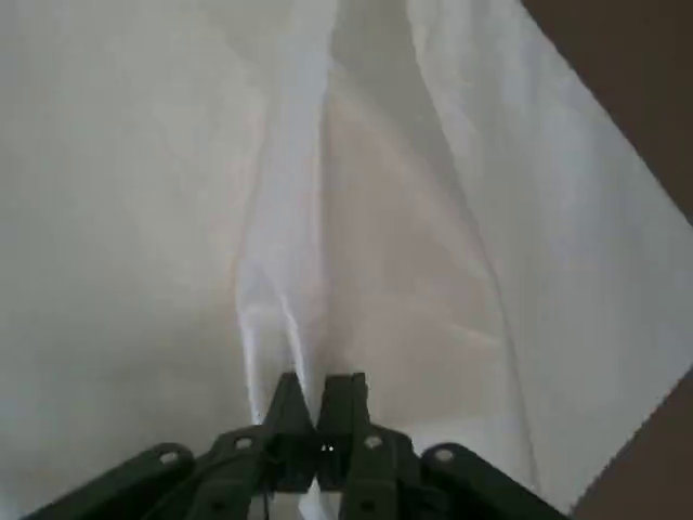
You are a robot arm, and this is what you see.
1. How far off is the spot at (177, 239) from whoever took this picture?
17.9 cm.
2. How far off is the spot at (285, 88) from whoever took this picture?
19.1 cm.
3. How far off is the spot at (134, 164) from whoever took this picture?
17.6 cm.
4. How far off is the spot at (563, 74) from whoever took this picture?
21.6 cm.
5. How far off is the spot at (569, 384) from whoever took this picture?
21.5 cm.
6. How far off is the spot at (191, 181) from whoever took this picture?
18.1 cm.
